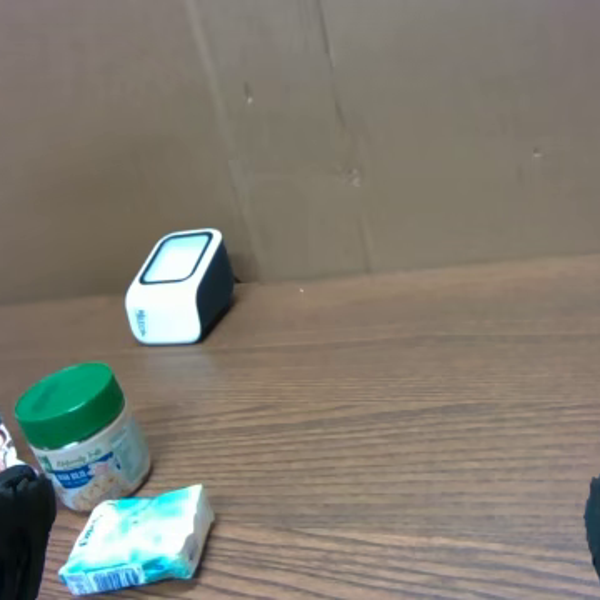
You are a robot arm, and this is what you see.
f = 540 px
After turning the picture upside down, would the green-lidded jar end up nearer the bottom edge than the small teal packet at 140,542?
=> yes
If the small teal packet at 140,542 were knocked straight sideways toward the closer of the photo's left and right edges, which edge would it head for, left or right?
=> left
